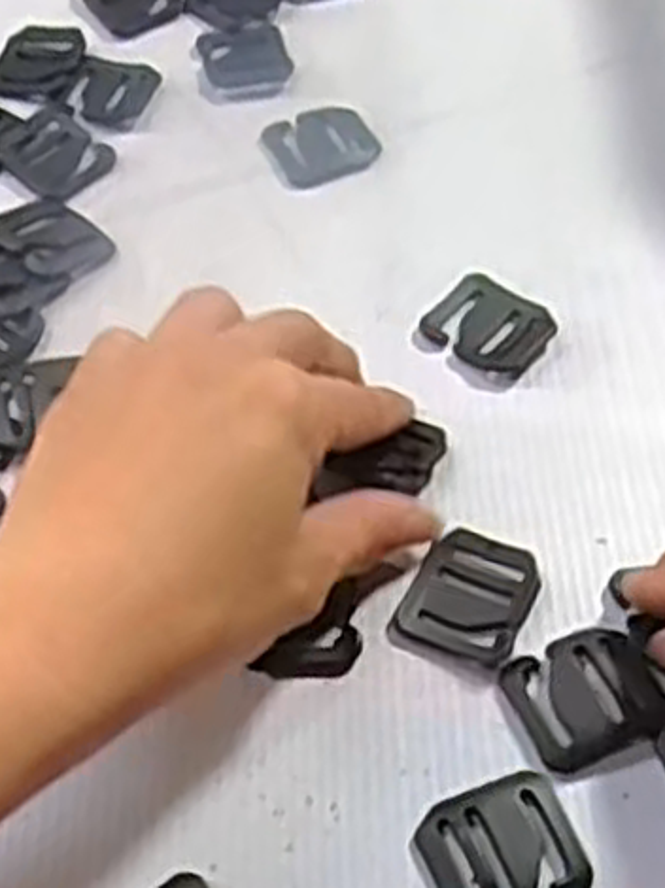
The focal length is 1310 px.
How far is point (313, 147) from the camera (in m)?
0.440
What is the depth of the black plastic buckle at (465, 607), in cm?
33.5
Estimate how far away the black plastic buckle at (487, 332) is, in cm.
39.2
